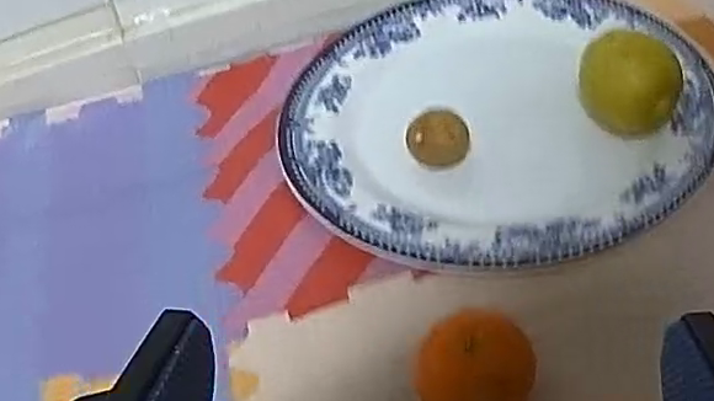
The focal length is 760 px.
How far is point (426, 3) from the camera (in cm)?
45.3
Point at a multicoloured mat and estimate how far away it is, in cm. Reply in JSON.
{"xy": [53, 252], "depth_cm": 34.0}
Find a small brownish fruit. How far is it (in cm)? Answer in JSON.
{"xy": [437, 138], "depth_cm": 34.4}
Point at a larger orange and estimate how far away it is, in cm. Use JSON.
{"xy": [474, 369], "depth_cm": 23.5}
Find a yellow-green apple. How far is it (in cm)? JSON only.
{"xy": [628, 80], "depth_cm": 33.5}
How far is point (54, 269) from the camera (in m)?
0.331
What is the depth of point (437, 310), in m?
0.292
